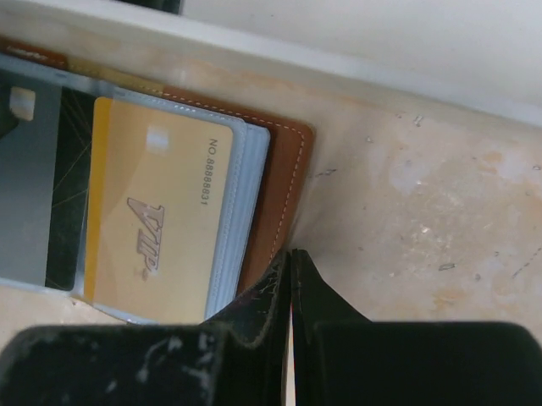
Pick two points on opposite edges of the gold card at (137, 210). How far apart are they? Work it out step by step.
True size ≈ 5.2 cm
Edges: (89, 203), (218, 223)
Size in the image = √((218 − 89)² + (223 − 203)²) = 131 px
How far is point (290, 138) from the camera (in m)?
0.14
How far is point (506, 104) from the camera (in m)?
0.13
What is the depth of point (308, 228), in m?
0.15
